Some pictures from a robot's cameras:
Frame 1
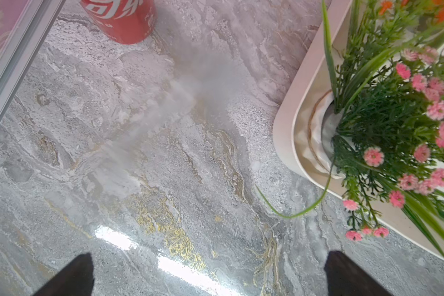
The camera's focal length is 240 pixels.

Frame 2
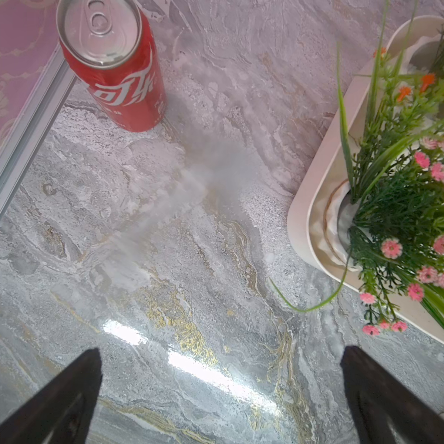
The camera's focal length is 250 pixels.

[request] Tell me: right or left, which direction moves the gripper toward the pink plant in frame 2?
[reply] Right
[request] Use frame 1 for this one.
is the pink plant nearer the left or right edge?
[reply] Right
